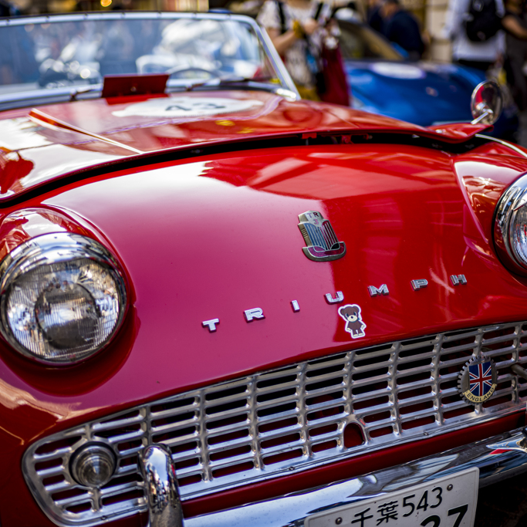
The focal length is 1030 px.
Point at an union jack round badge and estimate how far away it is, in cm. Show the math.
Pixel: (478, 380)
Edge pixels: (471, 403), (484, 359)
Span in pixels = sqrt((484 - 471)^2 + (403 - 359)^2) = 46 px
Actual span ≈ 8.4 cm
Depth = focal length * actual span / span in pixels = 1030 * 8.4 / 46 = 188.1 cm
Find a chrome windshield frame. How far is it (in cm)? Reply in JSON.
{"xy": [71, 90], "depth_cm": 273.8}
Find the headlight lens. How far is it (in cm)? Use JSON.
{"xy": [58, 298], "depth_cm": 164.2}
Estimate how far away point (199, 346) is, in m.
1.696
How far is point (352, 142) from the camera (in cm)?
213.5
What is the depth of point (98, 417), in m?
1.629
